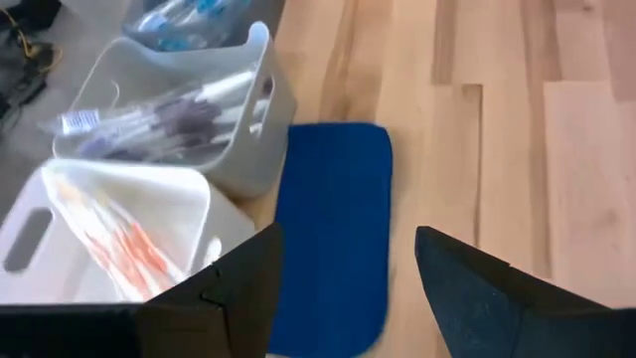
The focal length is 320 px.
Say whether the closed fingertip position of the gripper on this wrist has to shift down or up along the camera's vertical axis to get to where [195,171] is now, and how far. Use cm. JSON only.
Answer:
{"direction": "up", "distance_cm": 2.6}

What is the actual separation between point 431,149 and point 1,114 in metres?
2.063

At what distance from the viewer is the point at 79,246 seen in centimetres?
31.0

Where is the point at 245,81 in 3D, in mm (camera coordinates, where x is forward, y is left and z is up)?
(293, 68, 92)

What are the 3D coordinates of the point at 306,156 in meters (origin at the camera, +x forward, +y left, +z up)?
(0.291, 0.013, 0.023)

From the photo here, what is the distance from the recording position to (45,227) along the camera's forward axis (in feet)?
0.934

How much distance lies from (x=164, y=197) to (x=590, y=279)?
0.321 meters

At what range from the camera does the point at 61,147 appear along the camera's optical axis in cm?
27.8

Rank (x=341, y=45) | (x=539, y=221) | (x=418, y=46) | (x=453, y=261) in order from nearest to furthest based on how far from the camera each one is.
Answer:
1. (x=453, y=261)
2. (x=539, y=221)
3. (x=418, y=46)
4. (x=341, y=45)

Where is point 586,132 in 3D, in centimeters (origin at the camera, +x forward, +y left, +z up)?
(23.1, -19.3, 3.6)

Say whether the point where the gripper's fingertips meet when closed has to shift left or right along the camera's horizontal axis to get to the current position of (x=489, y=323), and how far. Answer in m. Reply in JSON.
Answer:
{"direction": "right", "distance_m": 0.026}

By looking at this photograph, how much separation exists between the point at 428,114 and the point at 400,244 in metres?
0.114

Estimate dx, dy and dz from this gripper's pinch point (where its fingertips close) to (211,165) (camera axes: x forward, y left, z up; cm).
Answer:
(11.0, 8.5, 3.0)

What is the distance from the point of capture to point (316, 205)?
27.0 centimetres

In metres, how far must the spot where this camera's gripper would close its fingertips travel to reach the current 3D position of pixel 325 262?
0.146

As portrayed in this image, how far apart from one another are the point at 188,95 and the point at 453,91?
0.237m

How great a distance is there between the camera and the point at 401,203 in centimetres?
25.2

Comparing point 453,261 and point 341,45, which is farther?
point 341,45

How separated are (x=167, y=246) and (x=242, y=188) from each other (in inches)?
3.47

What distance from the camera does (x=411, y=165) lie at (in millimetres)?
262

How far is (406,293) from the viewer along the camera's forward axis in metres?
0.225

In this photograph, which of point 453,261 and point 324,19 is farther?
point 324,19

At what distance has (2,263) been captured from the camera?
26.3cm

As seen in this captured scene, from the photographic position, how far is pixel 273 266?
90 millimetres

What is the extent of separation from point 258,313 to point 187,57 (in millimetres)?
313

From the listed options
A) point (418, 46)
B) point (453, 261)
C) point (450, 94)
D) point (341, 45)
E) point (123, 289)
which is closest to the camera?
point (453, 261)
